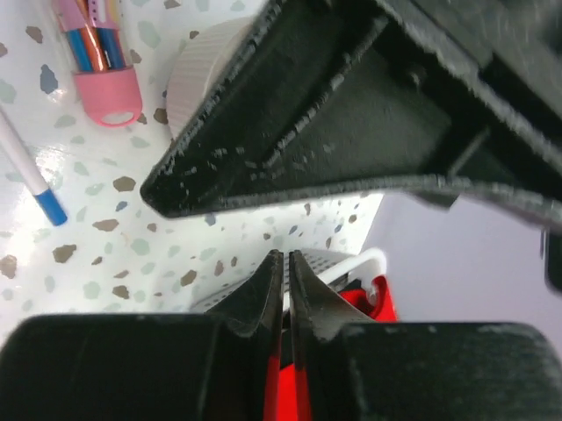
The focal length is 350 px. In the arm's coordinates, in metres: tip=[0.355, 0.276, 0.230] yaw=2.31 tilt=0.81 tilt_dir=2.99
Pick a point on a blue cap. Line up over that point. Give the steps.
Blue cap: at (47, 201)
Spot straight below the gripper: (130, 161)
Error right in the image ≈ -0.068 m
Error up in the image ≈ -0.022 m
Image right, in the arm's axes = (cos(yaw), sin(yaw)) = (cos(2.31), sin(2.31)) = (-0.674, 0.739)
Image up, in the arm's axes = (-sin(yaw), cos(yaw)) = (-0.739, -0.674)
Move = error right * image right + error up * image up = -0.068 * (-0.674, 0.739) + (-0.022) * (-0.739, -0.674) = (0.062, -0.035) m
Target = tip + move = (0.355, 0.276) + (0.062, -0.035) = (0.417, 0.241) m
Length of the move = sqrt(0.062^2 + (-0.035)^2) = 0.071 m
Lined up already (within 0.02 m)? 0.071 >= 0.02, so no
